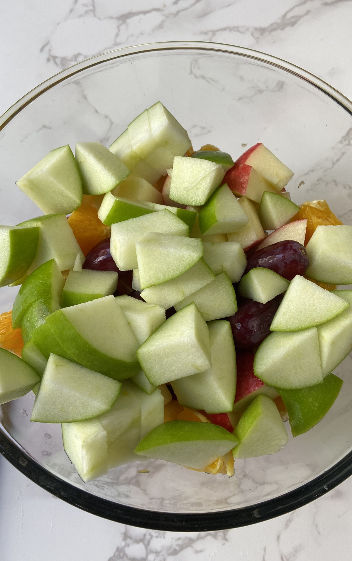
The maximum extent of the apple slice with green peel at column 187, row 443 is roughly 4.5 cm.
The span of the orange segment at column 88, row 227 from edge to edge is 2.2 cm.
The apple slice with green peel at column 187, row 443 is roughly 2.1 cm across.
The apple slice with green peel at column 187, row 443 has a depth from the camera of 29.7 cm.
